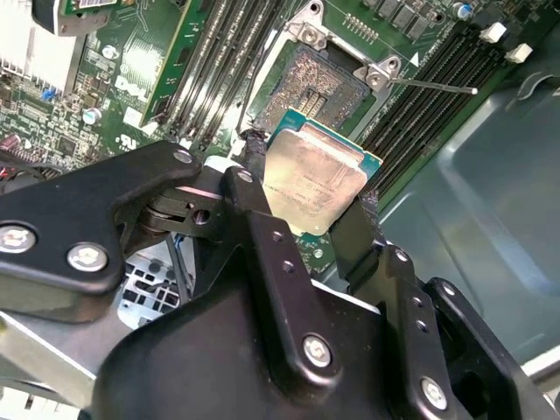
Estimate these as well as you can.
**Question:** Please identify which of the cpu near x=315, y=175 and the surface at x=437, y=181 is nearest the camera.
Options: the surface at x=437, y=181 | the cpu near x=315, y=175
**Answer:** the cpu near x=315, y=175

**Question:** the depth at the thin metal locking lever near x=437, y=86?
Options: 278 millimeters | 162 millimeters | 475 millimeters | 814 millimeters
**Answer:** 162 millimeters

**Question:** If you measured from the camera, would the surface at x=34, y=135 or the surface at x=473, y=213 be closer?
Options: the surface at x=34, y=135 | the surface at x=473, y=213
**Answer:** the surface at x=473, y=213

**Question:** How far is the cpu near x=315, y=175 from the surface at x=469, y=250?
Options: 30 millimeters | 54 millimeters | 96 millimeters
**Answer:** 96 millimeters

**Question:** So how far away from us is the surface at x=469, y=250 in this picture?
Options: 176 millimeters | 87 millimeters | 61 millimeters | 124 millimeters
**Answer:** 176 millimeters

